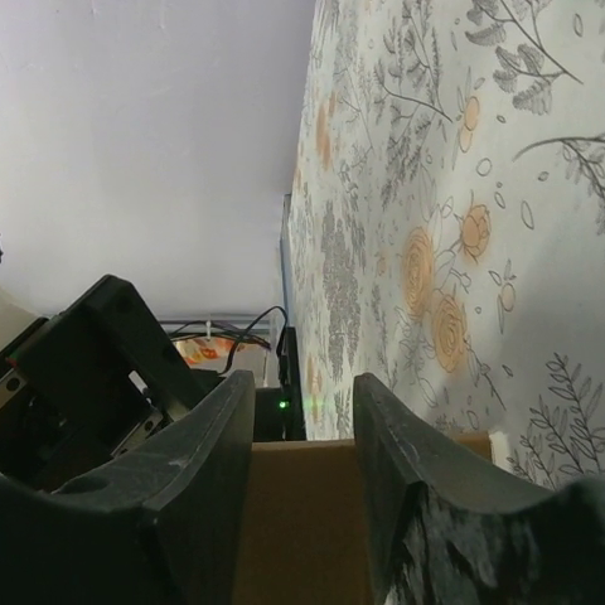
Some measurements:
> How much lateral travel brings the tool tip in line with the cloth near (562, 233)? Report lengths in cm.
6.1 cm right.
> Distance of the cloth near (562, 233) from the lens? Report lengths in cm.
12.7 cm.
